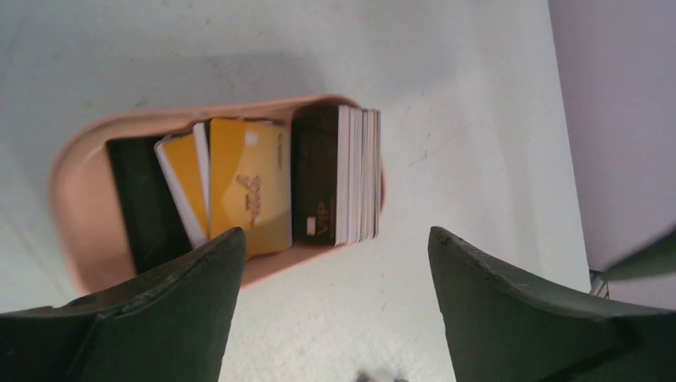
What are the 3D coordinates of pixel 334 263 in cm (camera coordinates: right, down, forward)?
(-0.4, 5.8, 27.8)

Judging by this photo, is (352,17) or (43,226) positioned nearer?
(43,226)

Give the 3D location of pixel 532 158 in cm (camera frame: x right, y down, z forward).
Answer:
(27.9, -4.9, 49.2)

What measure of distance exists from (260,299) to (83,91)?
0.163 meters

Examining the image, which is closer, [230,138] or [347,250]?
[230,138]

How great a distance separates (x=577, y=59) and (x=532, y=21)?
145mm

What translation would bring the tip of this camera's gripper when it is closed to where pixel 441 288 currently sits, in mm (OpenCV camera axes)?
(40, 19, -20)

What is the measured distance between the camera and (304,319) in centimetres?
26.2

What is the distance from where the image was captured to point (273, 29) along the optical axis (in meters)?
0.244

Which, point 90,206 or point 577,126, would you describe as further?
point 577,126

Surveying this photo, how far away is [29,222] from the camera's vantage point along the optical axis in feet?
0.545

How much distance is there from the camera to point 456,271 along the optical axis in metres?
0.113

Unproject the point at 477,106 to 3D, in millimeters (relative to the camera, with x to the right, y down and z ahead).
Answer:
(162, -102, 403)

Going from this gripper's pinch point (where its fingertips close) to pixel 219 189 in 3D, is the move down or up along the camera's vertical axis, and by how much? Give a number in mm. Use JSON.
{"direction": "up", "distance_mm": 19}

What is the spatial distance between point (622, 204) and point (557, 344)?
725 mm

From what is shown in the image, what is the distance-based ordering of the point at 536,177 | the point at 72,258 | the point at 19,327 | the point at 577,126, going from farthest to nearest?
the point at 577,126 → the point at 536,177 → the point at 72,258 → the point at 19,327

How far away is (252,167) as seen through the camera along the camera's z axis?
22.1cm

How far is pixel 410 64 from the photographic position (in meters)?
0.333

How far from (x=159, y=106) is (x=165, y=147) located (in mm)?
29

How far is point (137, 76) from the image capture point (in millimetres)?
193

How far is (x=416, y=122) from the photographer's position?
13.29 inches

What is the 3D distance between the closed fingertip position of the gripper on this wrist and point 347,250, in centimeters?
14.1

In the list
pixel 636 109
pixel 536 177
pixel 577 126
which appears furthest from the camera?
pixel 577 126

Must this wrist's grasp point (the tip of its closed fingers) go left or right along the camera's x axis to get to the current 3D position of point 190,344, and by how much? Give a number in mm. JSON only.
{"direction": "left", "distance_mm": 40}

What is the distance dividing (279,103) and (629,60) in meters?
0.597

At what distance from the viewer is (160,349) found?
78mm

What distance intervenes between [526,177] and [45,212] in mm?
515
